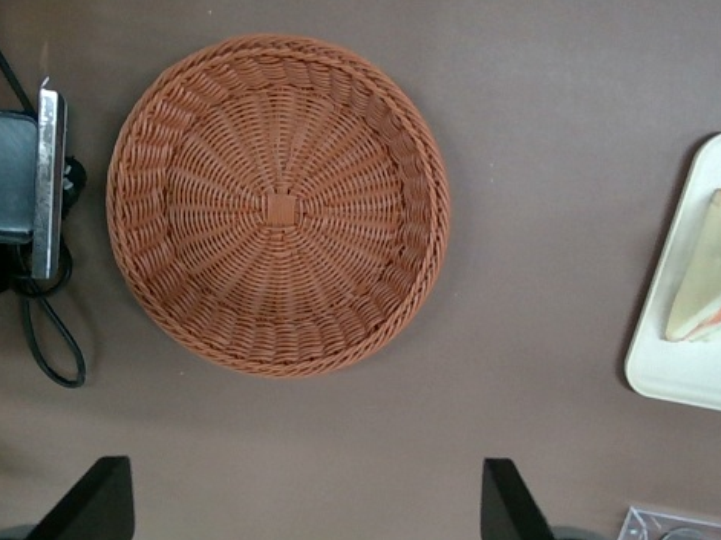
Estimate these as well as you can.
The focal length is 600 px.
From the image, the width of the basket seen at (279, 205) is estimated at 11.4 inches.
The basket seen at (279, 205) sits 21.4 inches from the camera.
